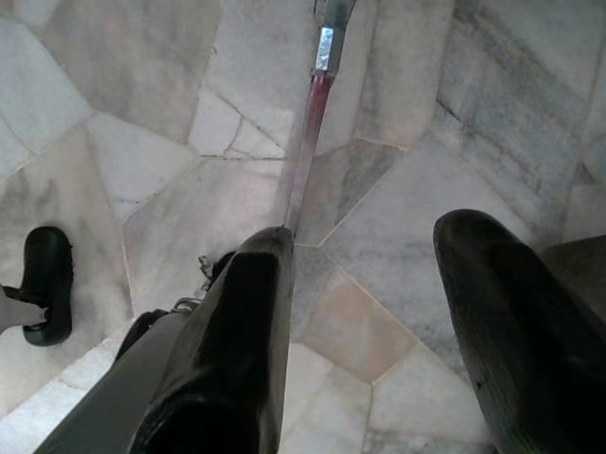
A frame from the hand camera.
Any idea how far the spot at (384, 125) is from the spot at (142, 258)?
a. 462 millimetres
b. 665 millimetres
a
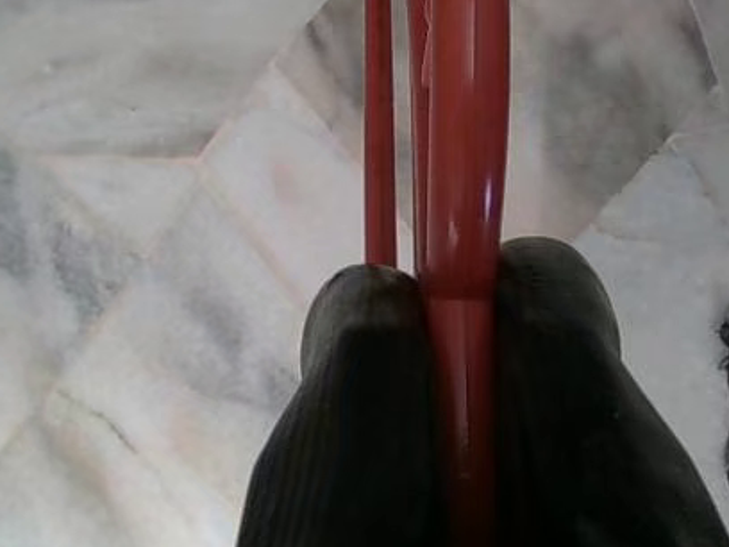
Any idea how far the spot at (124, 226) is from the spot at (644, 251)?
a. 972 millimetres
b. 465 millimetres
b
